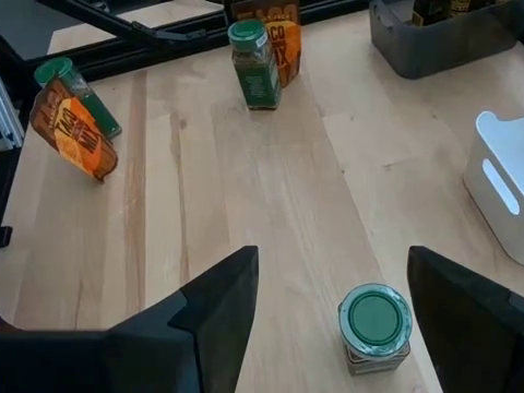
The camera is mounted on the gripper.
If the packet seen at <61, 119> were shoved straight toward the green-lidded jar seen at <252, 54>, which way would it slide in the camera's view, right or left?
Right
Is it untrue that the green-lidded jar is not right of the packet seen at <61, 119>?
Yes
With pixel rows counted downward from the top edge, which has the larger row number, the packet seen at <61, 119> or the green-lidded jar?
The packet
